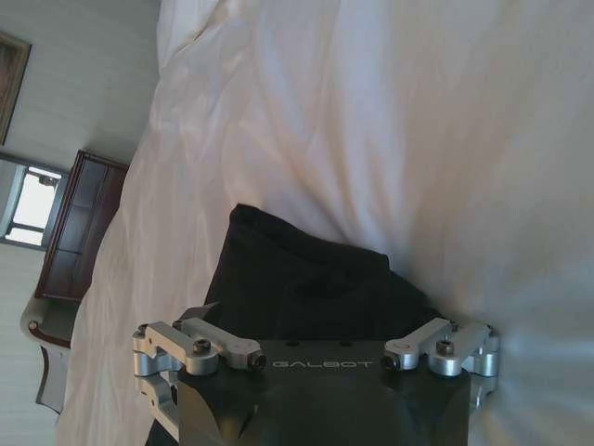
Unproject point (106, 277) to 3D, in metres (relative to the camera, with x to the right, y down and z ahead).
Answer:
(-0.478, 0.132, 0.927)

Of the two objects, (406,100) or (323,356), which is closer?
(323,356)

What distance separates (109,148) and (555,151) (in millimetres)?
3544

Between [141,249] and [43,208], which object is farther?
[43,208]

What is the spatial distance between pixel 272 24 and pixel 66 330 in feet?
10.184

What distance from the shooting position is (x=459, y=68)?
0.511ft

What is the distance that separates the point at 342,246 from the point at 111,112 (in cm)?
345.8

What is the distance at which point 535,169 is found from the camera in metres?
0.119

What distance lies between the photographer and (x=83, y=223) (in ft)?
9.026

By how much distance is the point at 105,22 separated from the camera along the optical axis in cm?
294.0

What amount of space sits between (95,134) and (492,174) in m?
3.528

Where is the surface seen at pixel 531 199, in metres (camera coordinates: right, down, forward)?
(0.078, -0.009, 0.119)

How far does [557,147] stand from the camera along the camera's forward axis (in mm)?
114

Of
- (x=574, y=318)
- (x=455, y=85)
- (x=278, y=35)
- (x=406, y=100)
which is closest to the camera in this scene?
(x=574, y=318)

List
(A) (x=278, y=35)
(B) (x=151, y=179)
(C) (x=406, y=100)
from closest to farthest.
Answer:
1. (C) (x=406, y=100)
2. (A) (x=278, y=35)
3. (B) (x=151, y=179)

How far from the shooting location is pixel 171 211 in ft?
1.770

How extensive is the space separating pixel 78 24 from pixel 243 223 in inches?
136.95

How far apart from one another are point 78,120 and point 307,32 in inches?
132.08

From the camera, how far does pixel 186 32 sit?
0.897 meters

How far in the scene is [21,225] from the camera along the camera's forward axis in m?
2.976

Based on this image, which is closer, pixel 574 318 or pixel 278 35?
pixel 574 318

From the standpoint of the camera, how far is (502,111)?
0.439ft

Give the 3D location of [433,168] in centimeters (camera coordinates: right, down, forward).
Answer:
(6.1, -2.5, 15.8)
